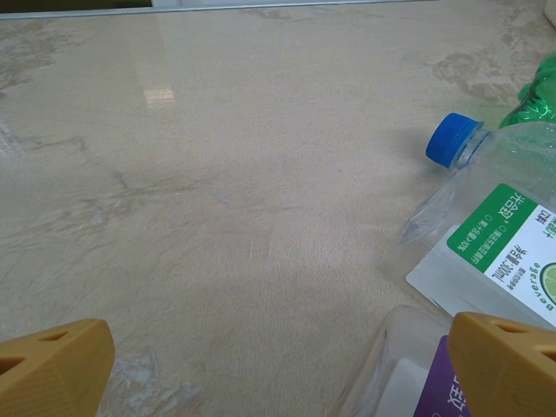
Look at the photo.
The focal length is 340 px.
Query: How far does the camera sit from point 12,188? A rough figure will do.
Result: 20 cm.
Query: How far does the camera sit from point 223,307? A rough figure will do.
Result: 16 cm.
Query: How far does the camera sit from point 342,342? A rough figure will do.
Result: 15 cm.
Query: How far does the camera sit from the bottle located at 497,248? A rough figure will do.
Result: 13 cm.
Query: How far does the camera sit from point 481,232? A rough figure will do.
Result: 14 cm.
